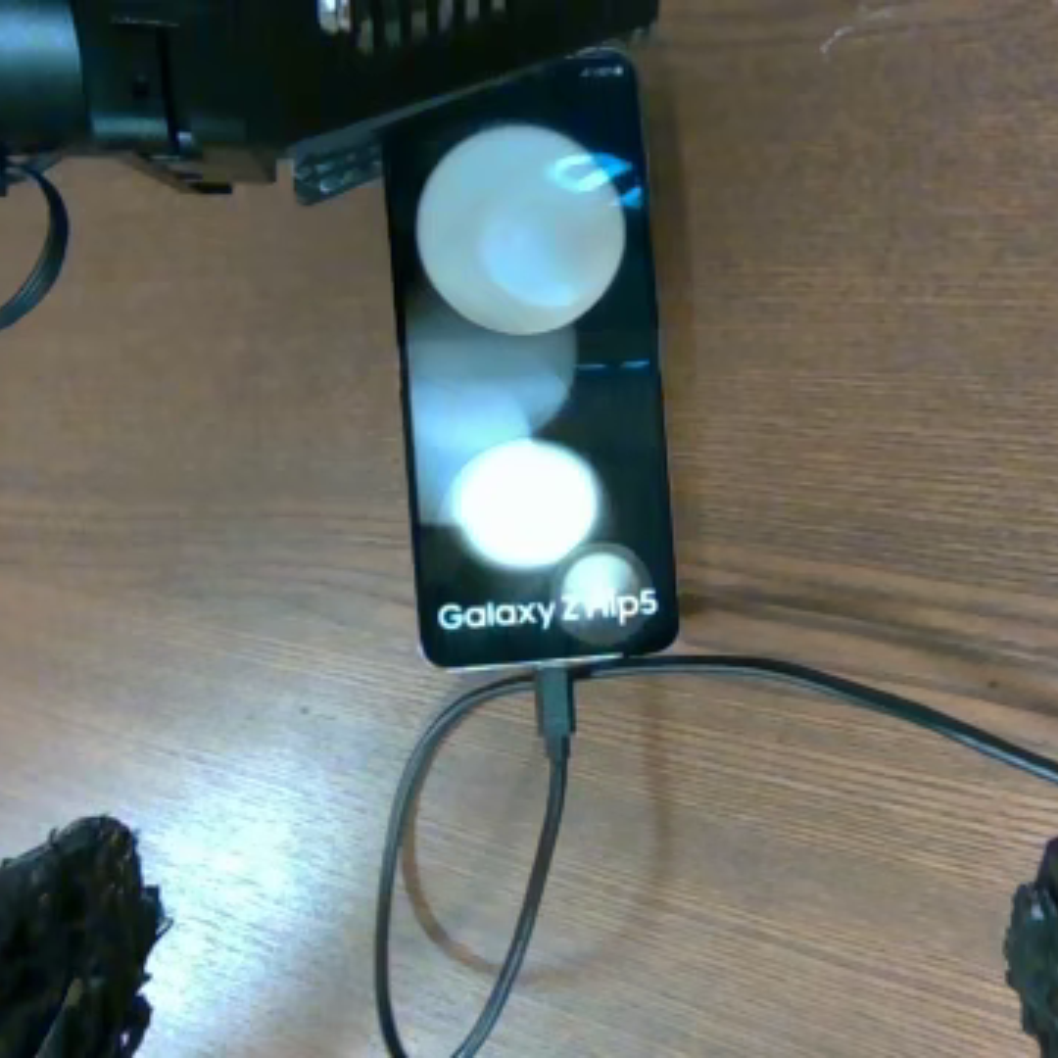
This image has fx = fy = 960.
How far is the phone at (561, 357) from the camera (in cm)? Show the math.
Physical size ≈ 7.2 cm
Endpoints: (404, 369), (659, 350)
Apparent size = √((659 − 404)² + (369 − 350)²) = 256 px
Depth = focal length × physical size / apparent size = 960 × 7.2 / 256 = 27.0 cm
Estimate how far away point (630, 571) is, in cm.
25.8
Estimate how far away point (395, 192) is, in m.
0.265
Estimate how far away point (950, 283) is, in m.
0.230
